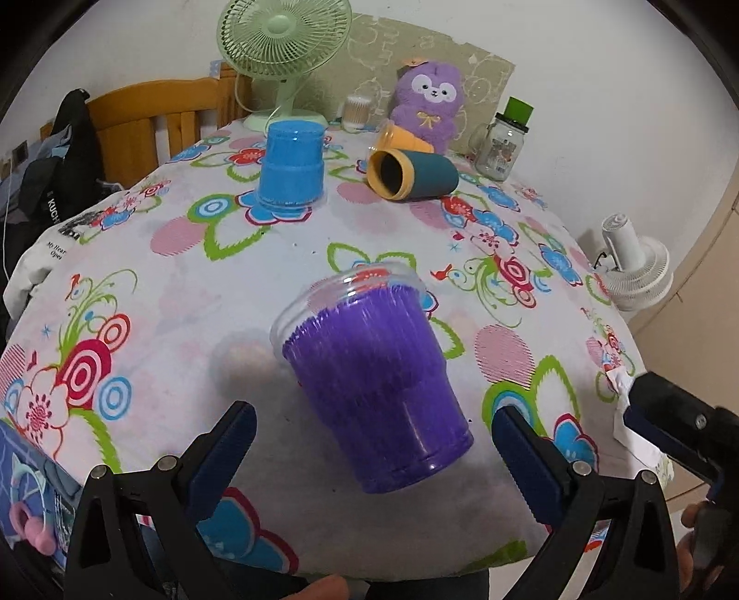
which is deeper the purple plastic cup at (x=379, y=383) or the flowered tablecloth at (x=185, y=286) flowered tablecloth
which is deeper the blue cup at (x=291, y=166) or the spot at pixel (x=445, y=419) blue cup at (x=291, y=166)
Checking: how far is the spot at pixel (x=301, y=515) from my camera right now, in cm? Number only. 10.7
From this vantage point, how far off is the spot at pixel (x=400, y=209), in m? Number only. 0.298
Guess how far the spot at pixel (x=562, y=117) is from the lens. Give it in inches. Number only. 17.4
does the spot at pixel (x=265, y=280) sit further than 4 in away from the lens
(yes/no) Yes.
